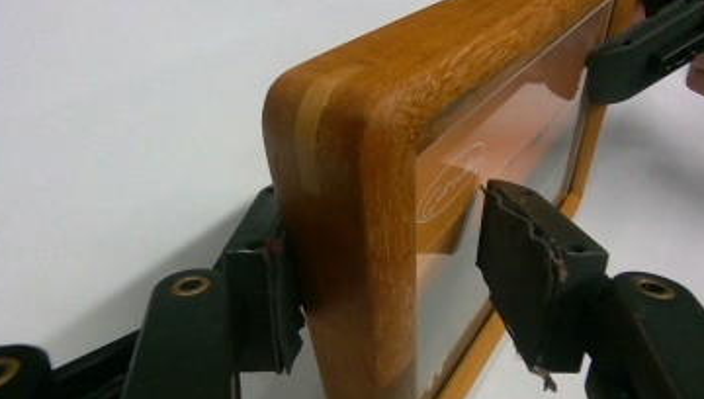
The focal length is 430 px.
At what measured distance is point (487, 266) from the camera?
0.09 meters

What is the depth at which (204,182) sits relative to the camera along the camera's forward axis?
18.0 centimetres

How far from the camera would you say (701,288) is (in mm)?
213

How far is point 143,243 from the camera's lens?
15.7 centimetres

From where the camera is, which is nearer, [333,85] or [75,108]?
[333,85]

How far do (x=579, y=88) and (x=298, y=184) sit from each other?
0.14 m

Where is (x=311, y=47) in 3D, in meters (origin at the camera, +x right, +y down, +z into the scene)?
(-0.024, -0.093, 0.260)

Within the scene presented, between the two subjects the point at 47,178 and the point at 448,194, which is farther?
the point at 47,178

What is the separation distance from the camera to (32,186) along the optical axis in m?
0.16

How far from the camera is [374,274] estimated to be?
2.68 inches

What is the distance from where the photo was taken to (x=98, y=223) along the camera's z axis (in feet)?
0.52

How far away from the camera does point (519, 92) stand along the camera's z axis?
10.1 centimetres

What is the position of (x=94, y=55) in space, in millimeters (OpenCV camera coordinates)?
(-127, -71, 210)

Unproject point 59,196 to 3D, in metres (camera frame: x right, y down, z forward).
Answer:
(-0.111, -0.001, 0.161)

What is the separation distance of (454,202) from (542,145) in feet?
0.24

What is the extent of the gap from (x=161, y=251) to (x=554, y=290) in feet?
0.45

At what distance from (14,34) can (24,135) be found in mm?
70

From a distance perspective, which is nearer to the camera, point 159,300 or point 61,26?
point 159,300

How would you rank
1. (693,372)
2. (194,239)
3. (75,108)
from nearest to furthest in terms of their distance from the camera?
(693,372)
(194,239)
(75,108)

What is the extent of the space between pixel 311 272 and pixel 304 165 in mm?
22

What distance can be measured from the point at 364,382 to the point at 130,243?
0.370 ft

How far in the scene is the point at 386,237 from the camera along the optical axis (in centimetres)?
6.6

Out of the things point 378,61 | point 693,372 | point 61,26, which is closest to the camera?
point 693,372
